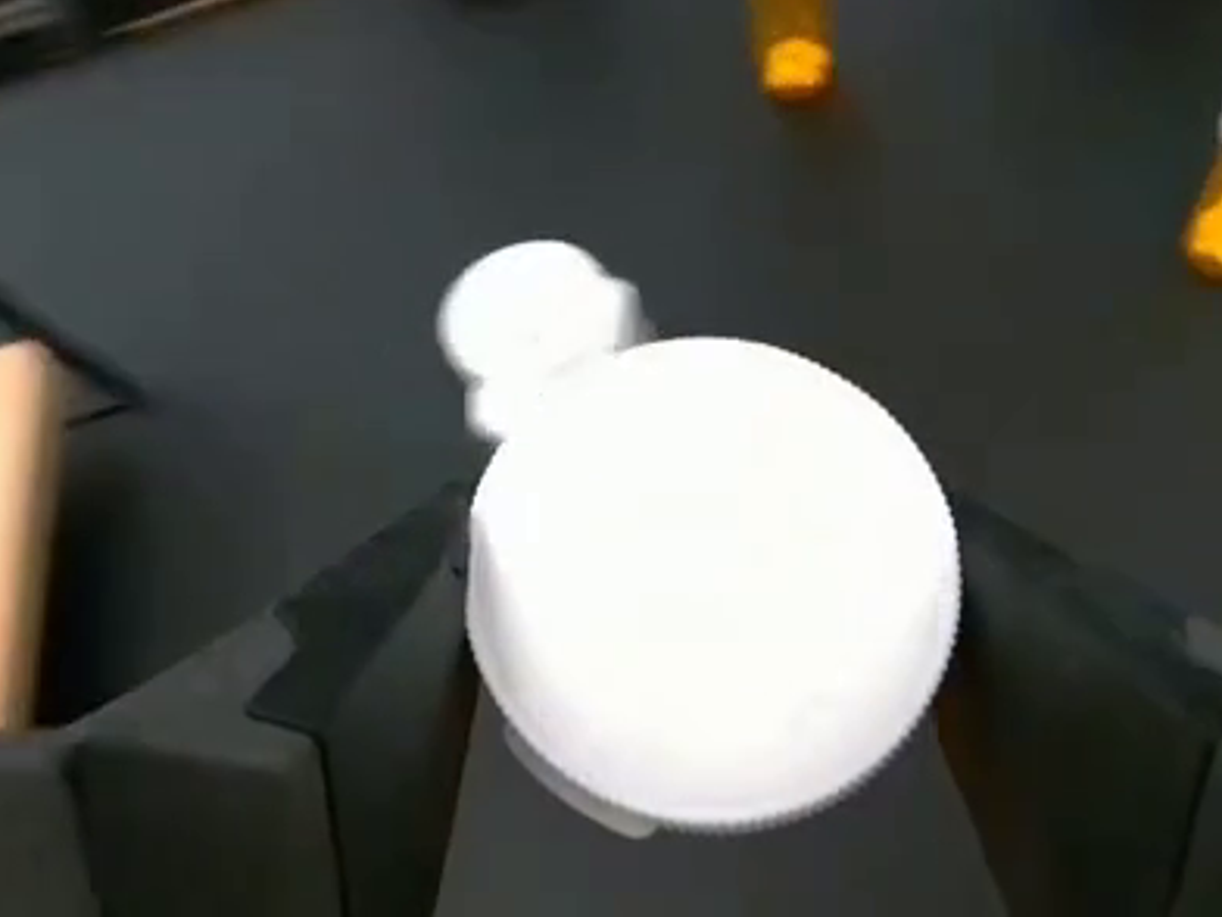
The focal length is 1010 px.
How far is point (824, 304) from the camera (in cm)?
32.6
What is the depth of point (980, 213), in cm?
32.6
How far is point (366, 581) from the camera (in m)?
0.081
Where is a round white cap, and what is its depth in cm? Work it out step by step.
Location: (718, 591)
Opposite edges: (713, 341), (713, 828)
Size in pixels = 828 - 341 = 487 px
Real size ≈ 4.4 cm
Distance = focal length · real size / size in pixels = 1010 · 4.4 / 487 = 9.1 cm
